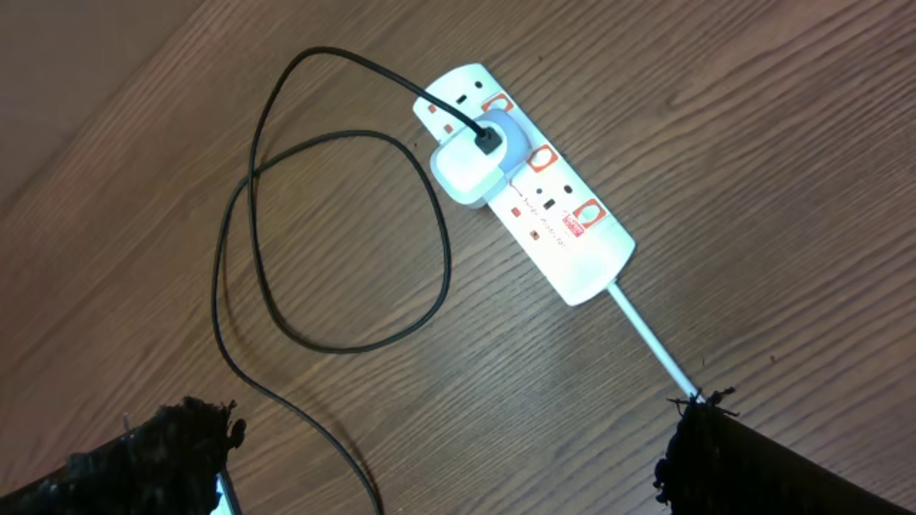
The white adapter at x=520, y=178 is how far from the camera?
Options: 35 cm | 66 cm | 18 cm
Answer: 35 cm
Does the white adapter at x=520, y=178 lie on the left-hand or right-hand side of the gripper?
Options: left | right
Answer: right
